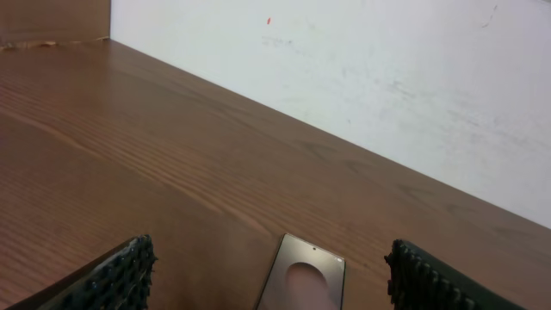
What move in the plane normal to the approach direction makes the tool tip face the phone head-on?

Right by 1.1 inches and down by 6.7 inches

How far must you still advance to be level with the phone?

5.1 inches

